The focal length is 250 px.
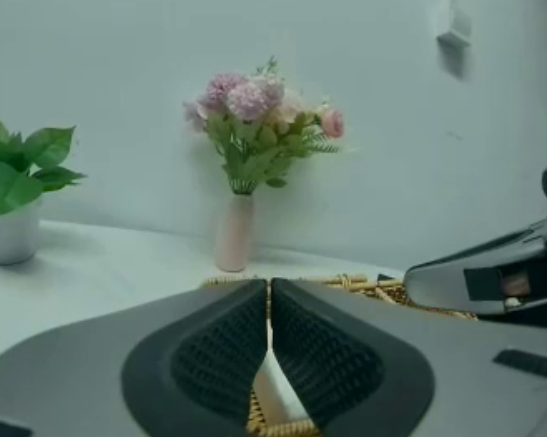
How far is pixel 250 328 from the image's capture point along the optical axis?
4.06 inches

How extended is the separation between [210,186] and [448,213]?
2.045 ft

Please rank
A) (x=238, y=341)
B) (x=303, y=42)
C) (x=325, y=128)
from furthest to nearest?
1. (x=303, y=42)
2. (x=325, y=128)
3. (x=238, y=341)

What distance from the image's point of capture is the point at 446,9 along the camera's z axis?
40.7cm

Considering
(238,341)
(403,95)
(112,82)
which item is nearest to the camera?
(238,341)

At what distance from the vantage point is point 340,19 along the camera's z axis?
40.2 centimetres

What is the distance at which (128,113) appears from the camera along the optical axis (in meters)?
0.39

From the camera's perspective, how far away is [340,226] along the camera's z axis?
55.4cm

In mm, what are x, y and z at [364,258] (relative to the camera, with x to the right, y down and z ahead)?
(217, 100, 596)

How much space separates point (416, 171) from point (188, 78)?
1.804 ft

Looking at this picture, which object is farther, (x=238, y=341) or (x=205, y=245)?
(x=205, y=245)

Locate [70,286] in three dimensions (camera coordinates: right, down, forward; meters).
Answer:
(-0.256, 0.100, 0.276)

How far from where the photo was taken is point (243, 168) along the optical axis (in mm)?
368

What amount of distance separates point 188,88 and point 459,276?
460mm

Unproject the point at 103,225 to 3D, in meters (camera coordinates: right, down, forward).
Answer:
(-0.333, 0.026, 0.448)

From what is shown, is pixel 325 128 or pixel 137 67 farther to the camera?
pixel 137 67

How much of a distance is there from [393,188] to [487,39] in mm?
577

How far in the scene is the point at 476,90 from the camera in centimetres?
52.8

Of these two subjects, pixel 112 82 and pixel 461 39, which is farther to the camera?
pixel 461 39

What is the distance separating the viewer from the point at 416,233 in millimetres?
613

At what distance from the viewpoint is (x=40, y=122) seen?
0.35 metres

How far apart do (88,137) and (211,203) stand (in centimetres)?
26.9

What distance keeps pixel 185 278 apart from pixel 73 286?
0.15m
